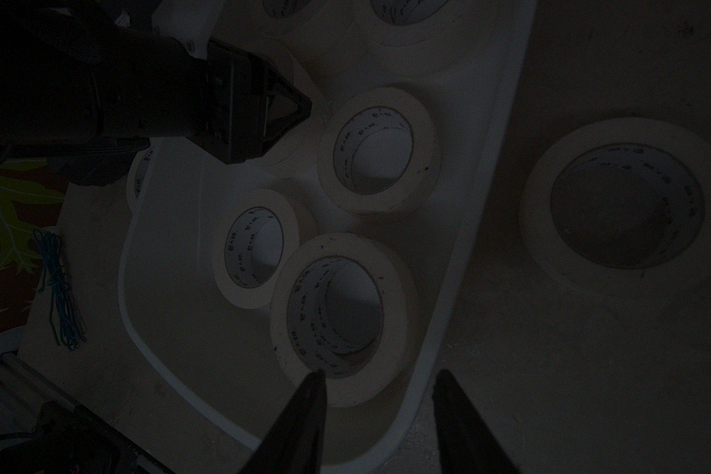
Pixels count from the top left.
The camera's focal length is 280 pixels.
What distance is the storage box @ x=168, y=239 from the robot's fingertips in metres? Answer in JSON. {"result_m": 0.319}
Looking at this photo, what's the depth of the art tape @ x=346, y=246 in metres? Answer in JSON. {"result_m": 0.206}
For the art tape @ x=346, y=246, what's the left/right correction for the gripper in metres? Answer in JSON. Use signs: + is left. {"left_m": 0.024}
